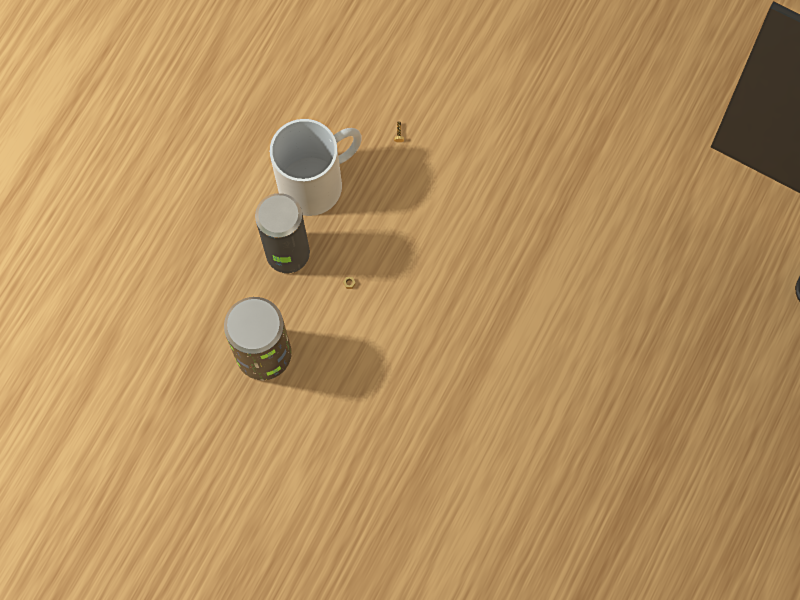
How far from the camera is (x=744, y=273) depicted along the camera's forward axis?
74.99 inches

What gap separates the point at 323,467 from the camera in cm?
184.0

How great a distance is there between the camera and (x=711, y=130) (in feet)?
6.438

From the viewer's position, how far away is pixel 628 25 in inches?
79.06

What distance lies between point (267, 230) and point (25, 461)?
1.290 ft

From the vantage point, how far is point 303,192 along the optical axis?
1864 mm

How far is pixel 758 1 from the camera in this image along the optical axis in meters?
2.016

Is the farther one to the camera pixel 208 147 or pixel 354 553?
pixel 208 147

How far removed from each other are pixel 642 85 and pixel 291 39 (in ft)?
1.451

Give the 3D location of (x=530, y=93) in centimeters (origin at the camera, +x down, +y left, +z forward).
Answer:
(-25.6, -16.2, 198.1)

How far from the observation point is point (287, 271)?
74.87 inches

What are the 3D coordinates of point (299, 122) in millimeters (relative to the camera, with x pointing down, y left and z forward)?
(-206, 117, 1855)

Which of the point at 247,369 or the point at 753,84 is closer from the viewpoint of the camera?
the point at 753,84

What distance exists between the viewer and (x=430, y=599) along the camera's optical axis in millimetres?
1792

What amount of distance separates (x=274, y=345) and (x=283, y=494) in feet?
0.607

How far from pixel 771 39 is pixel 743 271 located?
401 mm
